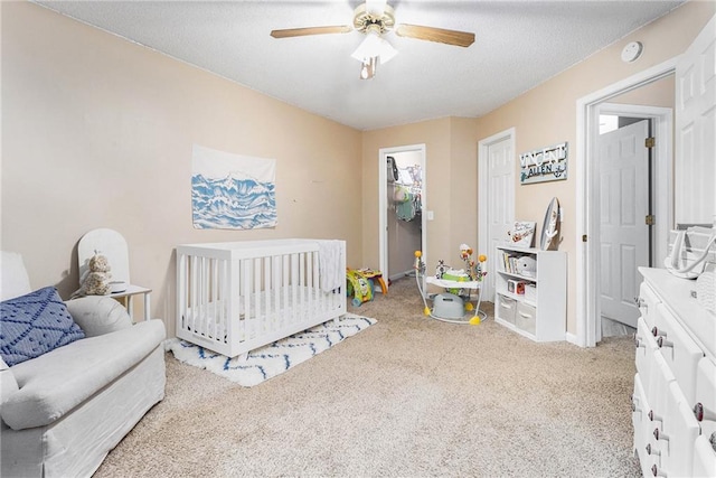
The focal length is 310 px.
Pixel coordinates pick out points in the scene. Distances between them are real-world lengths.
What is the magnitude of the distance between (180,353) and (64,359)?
107cm

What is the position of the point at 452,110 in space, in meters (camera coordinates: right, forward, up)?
(1.10, 3.63, 1.50)

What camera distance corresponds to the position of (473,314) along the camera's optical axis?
3.32 metres

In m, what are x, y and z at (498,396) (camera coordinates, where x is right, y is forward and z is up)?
(0.79, 1.76, -0.89)

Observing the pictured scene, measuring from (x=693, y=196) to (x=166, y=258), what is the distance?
3246 mm

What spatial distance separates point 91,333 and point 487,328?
2.87 m

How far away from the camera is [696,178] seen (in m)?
1.45

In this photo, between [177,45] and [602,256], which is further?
[602,256]

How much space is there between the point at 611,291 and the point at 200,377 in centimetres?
375

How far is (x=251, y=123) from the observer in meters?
3.03

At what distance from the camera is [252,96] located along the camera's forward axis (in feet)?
9.92

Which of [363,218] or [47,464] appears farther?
[363,218]

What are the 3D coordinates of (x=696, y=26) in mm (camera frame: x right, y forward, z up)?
(1833, 1693, 1151)

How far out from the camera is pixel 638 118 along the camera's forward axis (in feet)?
9.25

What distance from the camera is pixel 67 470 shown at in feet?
3.65

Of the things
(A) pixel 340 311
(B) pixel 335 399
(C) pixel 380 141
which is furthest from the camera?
(C) pixel 380 141

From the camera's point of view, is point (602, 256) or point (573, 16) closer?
point (573, 16)

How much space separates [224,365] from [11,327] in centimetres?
108

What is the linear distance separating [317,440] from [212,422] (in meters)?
0.55

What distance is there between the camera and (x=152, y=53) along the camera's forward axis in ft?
7.64

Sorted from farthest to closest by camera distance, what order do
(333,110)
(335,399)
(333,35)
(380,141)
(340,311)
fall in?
(380,141)
(333,110)
(340,311)
(333,35)
(335,399)

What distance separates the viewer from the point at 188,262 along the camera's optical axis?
2.48 metres

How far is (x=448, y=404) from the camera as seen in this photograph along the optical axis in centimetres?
168
